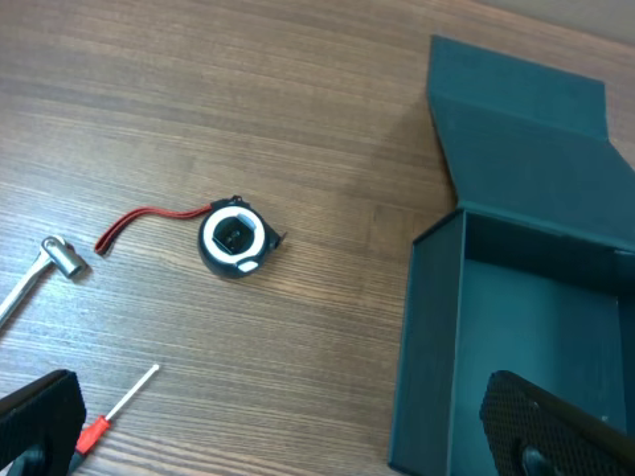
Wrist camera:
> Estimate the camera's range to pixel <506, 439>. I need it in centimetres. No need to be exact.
9
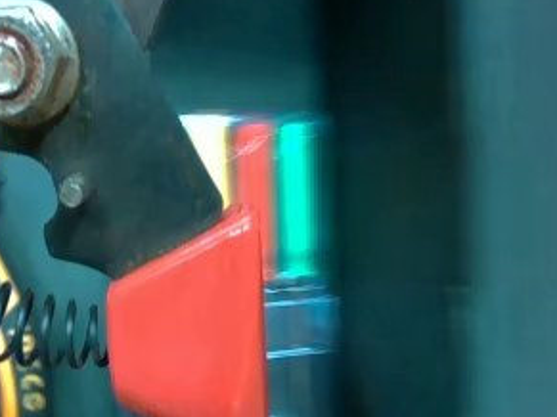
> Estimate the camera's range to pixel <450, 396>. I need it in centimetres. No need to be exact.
17
